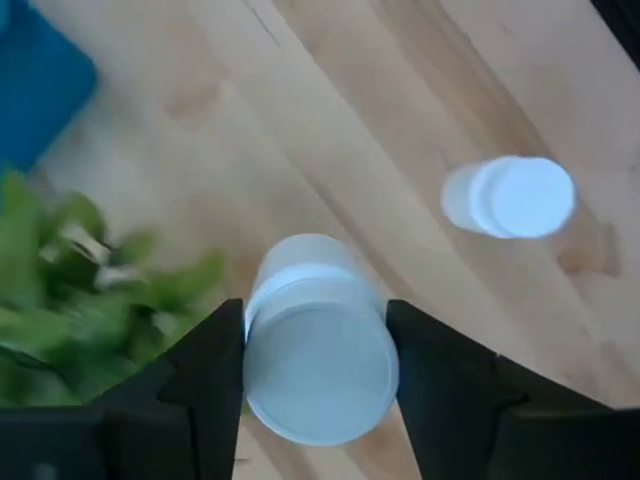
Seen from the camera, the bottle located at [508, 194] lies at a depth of 0.197 meters.
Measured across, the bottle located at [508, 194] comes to 0.038 meters.
